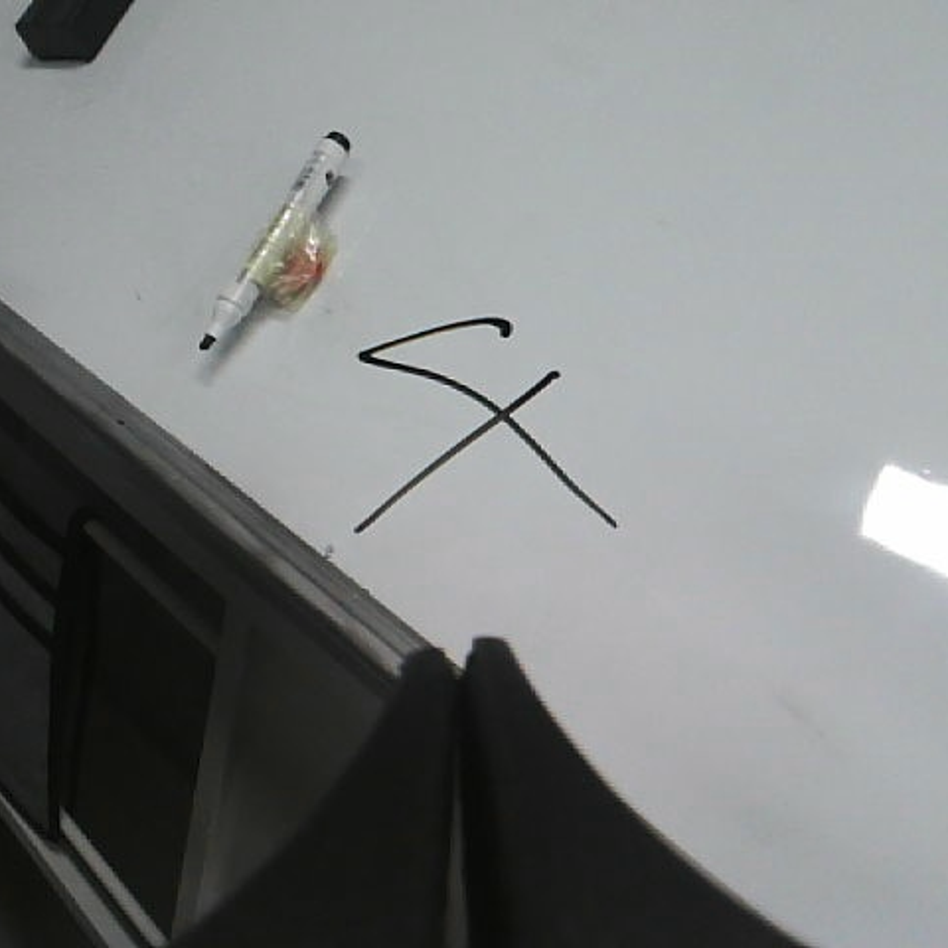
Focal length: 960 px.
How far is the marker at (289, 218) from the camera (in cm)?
48.6
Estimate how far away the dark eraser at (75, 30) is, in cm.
61.9
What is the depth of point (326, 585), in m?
0.383
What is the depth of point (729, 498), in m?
0.356
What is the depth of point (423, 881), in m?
0.068
